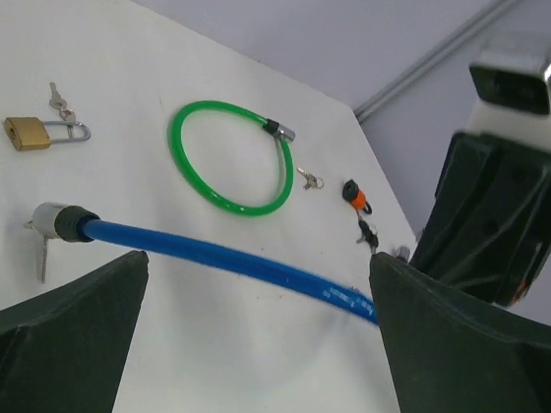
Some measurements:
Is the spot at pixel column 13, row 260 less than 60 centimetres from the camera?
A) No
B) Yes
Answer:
B) Yes
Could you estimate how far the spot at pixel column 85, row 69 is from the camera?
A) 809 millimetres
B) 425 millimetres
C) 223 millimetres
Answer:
B) 425 millimetres
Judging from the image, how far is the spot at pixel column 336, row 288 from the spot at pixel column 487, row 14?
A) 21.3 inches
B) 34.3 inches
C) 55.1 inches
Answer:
B) 34.3 inches
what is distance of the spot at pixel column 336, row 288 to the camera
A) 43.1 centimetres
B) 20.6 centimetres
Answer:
B) 20.6 centimetres
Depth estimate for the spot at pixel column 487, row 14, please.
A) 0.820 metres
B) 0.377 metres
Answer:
A) 0.820 metres
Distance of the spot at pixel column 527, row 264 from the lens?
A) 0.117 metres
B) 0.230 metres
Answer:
B) 0.230 metres
